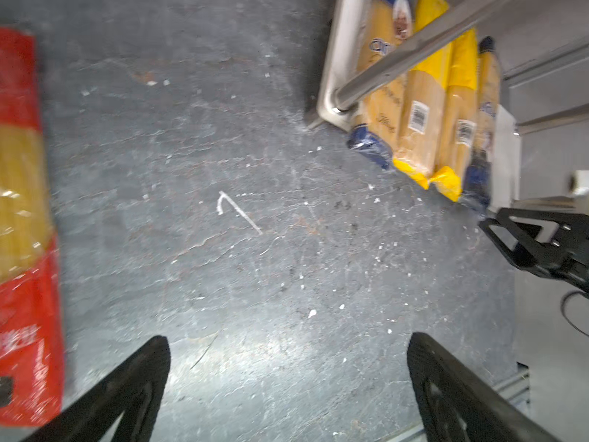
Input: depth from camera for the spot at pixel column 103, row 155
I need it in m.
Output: Approximately 0.231 m.
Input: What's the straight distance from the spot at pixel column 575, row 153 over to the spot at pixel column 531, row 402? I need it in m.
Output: Just about 0.597 m.
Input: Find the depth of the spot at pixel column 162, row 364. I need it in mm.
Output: It's 93 mm away.
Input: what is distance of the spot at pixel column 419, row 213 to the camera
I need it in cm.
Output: 46.6 cm or so.
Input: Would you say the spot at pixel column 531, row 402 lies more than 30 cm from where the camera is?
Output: yes
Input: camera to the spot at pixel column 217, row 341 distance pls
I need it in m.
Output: It's 0.283 m away.
